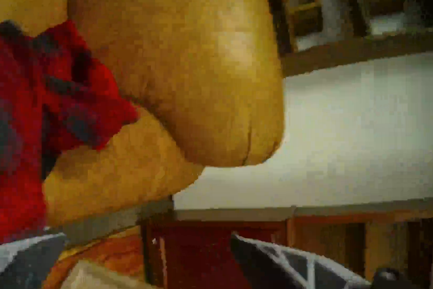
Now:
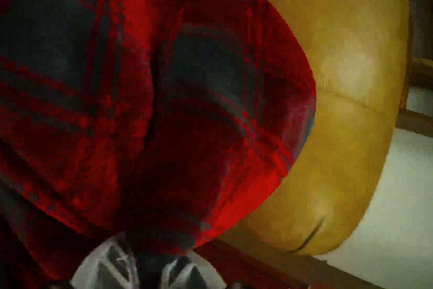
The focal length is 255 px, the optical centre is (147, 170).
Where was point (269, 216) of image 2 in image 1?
[213, 137]
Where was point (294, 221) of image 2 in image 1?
[231, 130]
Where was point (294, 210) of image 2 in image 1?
[227, 121]
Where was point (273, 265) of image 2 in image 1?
[250, 220]
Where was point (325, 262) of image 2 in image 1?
[294, 206]
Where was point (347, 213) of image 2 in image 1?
[267, 108]
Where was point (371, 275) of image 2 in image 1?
[339, 199]
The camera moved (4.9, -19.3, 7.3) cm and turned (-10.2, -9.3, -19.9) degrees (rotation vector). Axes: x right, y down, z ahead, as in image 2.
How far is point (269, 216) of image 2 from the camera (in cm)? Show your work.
Match in image 1: (213, 137)
Lens distortion: small
Corrected for the turn = (213, 137) rotated by (10.2, 9.3, 19.9) degrees = (278, 121)
Disparity in y = 121 - 216 = -95 px
Pixels from centre = 121 - 170 = -49 px
Depth = (focal length · move down - pixels from centre · move ahead) / disparity = (255 · (-19.3) - (-49) · 7.3) / (-95) = (-4921.5 - (-357.7)) / (-95) = -4563.8 / (-95) = 48.0 cm
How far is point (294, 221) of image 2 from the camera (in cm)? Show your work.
Match in image 1: (231, 130)
Lens distortion: too large to triangulate
Depth by eye ≈ 44.5 cm
